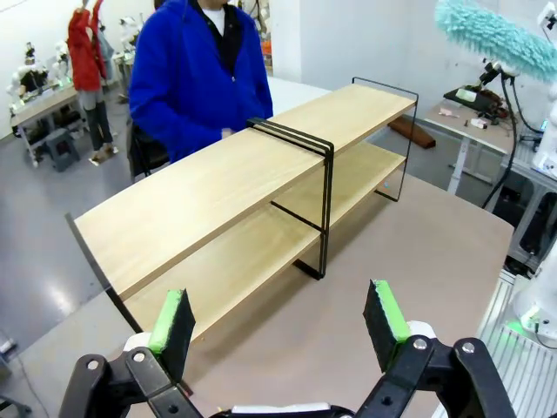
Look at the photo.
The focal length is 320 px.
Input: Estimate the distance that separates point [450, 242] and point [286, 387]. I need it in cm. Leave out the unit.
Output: 60.8
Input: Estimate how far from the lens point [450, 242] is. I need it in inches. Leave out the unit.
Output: 32.3
